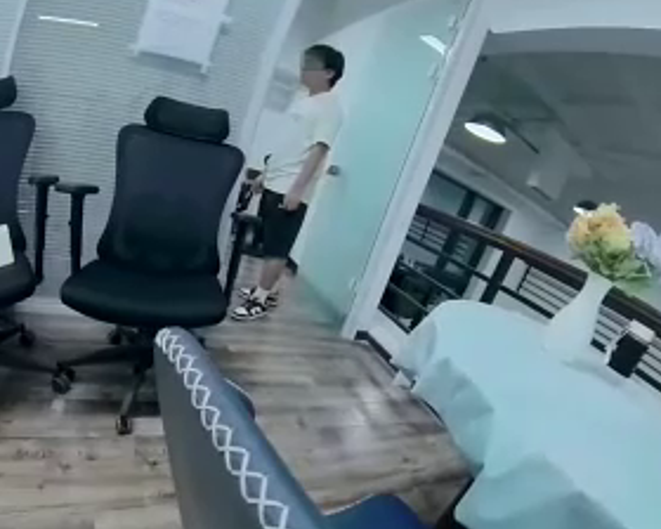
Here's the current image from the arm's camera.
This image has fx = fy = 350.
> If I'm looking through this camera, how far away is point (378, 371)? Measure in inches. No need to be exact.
80 inches or so.
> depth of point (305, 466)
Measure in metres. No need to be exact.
It's 1.11 metres away.
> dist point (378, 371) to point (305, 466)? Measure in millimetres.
It's about 1003 millimetres.
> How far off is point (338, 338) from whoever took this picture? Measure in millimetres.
Around 2340 millimetres.
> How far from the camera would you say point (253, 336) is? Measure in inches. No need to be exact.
79 inches.
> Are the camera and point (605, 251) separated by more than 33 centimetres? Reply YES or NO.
YES.
